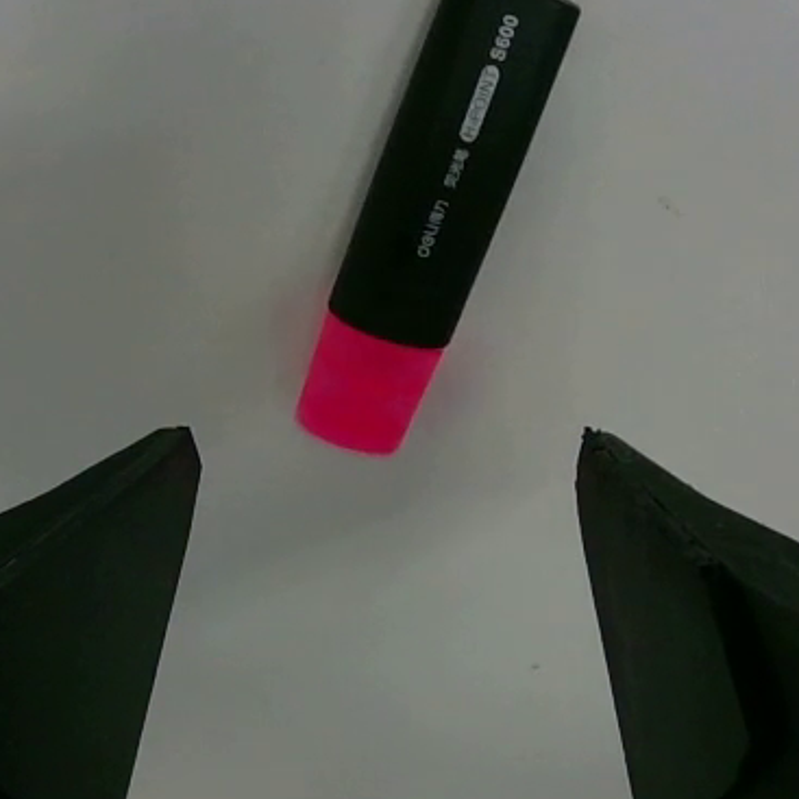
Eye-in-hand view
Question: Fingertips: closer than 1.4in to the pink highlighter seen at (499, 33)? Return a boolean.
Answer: false

